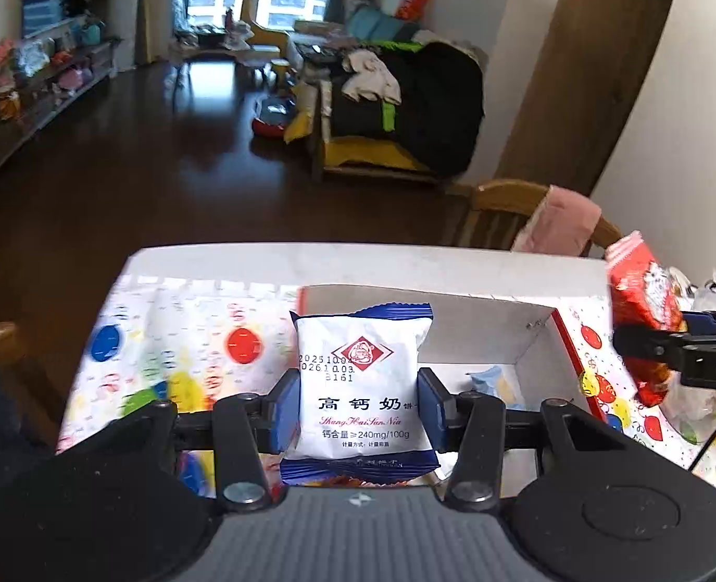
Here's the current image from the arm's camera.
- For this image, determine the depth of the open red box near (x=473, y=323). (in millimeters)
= 402
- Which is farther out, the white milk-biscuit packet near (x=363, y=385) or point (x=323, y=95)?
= point (x=323, y=95)
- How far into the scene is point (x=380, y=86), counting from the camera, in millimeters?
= 1630
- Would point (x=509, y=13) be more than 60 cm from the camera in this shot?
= yes
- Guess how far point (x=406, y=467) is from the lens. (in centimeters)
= 14.1
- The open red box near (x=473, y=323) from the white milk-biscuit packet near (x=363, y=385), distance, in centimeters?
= 28.1
